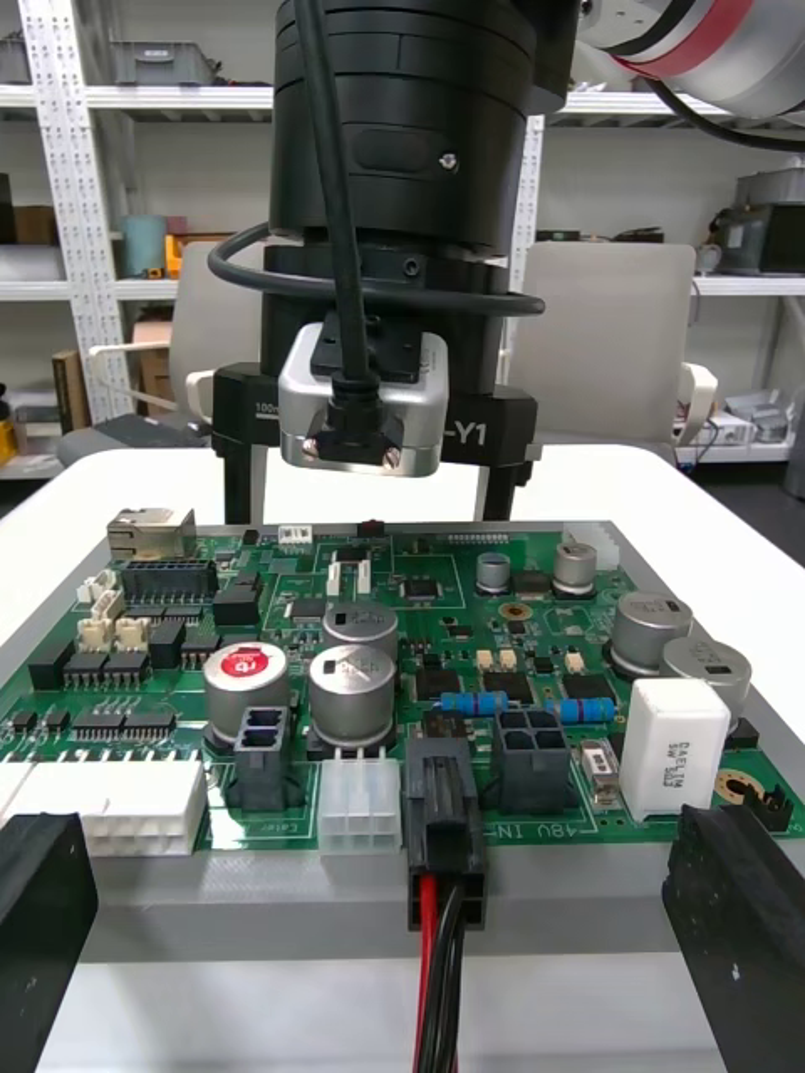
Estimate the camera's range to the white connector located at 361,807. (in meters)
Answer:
~0.109m
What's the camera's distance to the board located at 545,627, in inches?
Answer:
~7.0in
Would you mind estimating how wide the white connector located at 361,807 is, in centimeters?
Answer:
~1.4cm
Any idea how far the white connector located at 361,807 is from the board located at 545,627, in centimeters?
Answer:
~8.5cm
